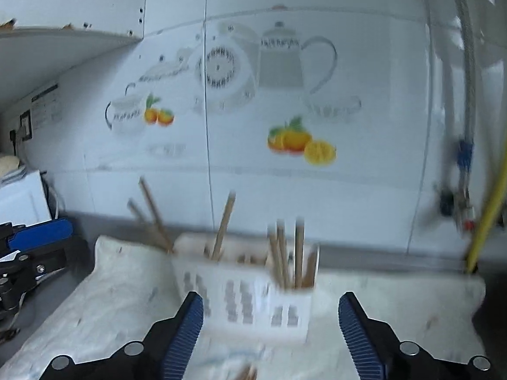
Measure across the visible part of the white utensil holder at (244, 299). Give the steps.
Physical span ~ 14.3 cm
Opposite edges: (234, 336), (248, 238)
Apparent span = sqrt((248 - 234)**2 + (336 - 238)**2) = 99 px
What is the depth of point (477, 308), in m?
0.354
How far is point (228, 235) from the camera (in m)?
0.461
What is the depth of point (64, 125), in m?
0.456
